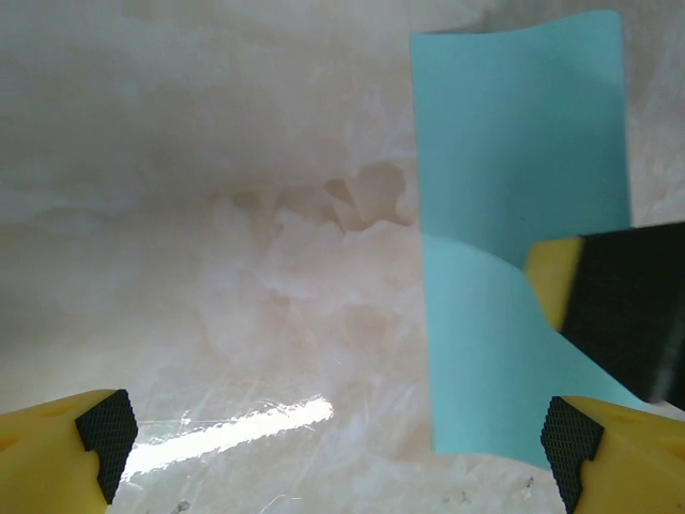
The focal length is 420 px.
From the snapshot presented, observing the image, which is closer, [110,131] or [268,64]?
[110,131]

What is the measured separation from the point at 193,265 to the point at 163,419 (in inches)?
1.92

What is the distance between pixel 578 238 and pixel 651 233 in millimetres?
22

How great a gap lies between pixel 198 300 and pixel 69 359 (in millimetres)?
38

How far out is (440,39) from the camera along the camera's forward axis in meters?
0.18

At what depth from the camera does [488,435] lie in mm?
222

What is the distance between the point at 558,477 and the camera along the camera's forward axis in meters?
0.09

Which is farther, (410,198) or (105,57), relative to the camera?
(410,198)

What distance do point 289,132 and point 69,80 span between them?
6.5 cm

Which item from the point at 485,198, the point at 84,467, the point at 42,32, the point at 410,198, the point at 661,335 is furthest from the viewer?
the point at 485,198

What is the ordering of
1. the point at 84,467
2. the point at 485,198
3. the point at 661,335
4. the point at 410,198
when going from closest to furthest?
the point at 84,467 → the point at 661,335 → the point at 410,198 → the point at 485,198

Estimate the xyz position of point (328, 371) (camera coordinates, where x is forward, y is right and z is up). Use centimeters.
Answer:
(16.4, -0.3, -4.3)

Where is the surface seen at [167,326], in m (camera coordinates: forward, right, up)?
(0.129, -0.051, -0.020)

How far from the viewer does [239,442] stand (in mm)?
145

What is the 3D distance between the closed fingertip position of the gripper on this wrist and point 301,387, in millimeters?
67

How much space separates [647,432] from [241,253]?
0.11 meters

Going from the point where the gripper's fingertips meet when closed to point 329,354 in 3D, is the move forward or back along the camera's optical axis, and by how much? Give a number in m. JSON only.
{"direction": "forward", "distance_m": 0.070}

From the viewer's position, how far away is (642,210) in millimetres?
315

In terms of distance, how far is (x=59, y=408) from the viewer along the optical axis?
0.264 ft

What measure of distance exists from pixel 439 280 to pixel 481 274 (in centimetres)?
2.8

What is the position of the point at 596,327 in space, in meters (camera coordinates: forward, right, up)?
(0.141, 0.088, -0.023)

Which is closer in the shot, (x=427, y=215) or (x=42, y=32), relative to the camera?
(x=42, y=32)

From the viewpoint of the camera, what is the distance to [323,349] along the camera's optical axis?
16.2cm

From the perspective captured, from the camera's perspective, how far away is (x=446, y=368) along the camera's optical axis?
0.20 m

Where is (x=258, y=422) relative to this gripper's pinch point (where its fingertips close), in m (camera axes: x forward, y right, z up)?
(0.055, -0.028, -0.023)

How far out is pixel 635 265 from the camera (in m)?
0.13

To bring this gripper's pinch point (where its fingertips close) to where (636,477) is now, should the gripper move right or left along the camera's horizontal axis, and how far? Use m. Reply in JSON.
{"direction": "right", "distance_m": 0.047}
